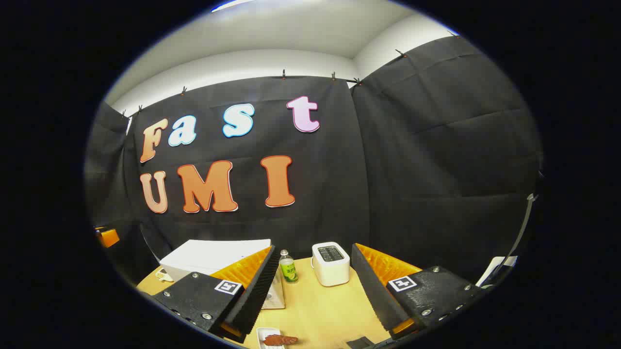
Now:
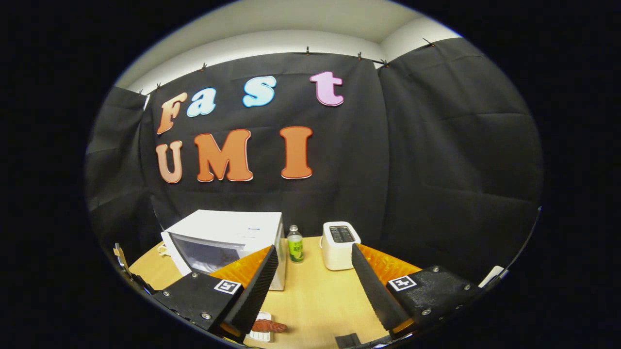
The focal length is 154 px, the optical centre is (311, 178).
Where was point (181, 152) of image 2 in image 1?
[165, 183]
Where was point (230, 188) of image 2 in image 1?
[217, 218]
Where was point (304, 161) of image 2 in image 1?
[286, 189]
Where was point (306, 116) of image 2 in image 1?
[285, 144]
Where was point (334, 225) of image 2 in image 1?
[322, 246]
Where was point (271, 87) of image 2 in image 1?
[250, 115]
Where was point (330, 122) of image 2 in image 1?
[307, 149]
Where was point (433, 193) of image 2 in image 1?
[414, 205]
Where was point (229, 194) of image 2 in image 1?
[217, 224]
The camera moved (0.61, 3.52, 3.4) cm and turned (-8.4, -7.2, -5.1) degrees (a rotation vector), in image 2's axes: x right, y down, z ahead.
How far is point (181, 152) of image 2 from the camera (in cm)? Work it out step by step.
In image 1: (165, 183)
Lens distortion: too large to triangulate
Depth by eye ≈ 68.8 cm
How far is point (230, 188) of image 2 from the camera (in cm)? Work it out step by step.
In image 1: (217, 218)
Lens distortion: too large to triangulate
Depth by eye ≈ 77.3 cm
